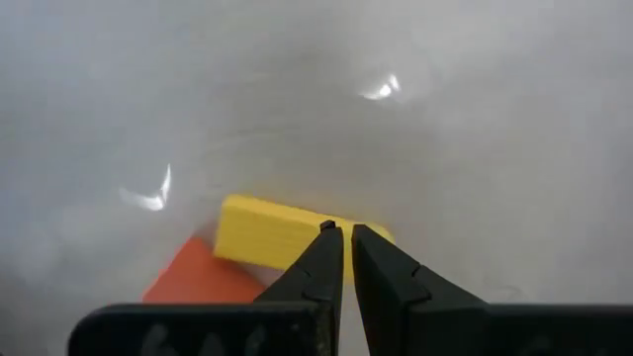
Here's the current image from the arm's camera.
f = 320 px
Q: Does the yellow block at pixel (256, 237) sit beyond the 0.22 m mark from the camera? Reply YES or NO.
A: NO.
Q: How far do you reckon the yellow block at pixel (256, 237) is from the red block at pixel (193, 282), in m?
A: Approx. 0.032 m.
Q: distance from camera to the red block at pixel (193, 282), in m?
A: Approx. 0.135 m.
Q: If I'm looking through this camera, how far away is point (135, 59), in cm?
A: Approx. 12.9 cm.
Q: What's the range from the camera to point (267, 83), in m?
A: Approx. 0.133 m.
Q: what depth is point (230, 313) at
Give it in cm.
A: Approx. 3.4 cm.
